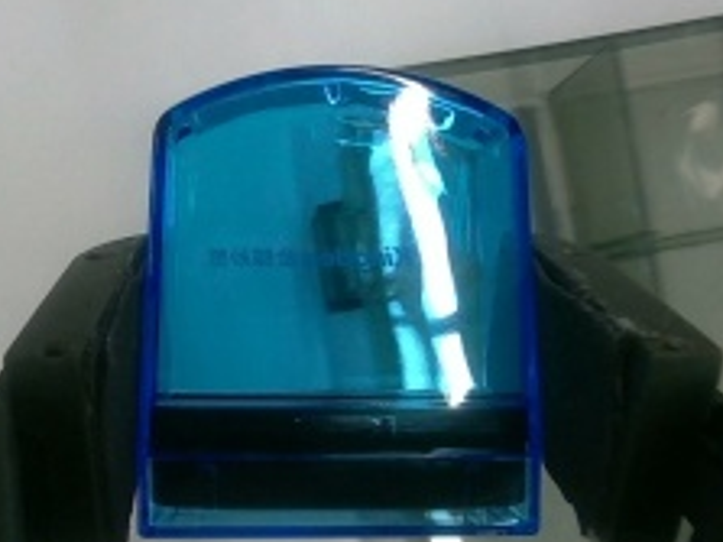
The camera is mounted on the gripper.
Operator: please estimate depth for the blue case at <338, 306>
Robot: Its depth is about 8.8 cm.
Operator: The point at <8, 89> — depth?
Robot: It's 19.3 cm away.
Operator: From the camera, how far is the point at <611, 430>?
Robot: It's roughly 8.0 cm from the lens.
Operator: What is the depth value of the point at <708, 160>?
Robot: 22.1 cm from the camera.
